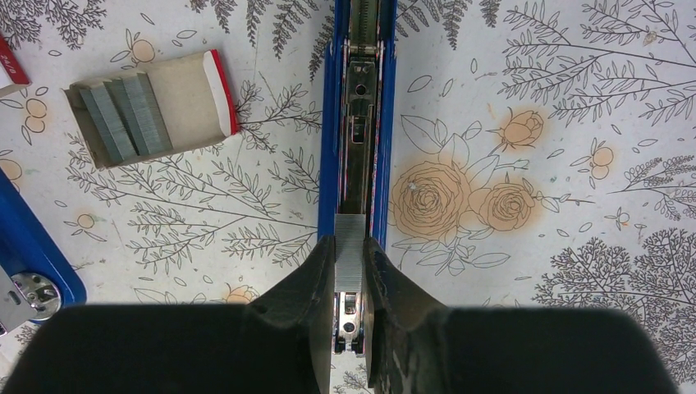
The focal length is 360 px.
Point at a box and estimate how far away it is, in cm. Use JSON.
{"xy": [187, 78], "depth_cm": 16.3}
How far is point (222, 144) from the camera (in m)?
0.174
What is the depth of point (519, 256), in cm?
19.1
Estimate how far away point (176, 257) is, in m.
0.190
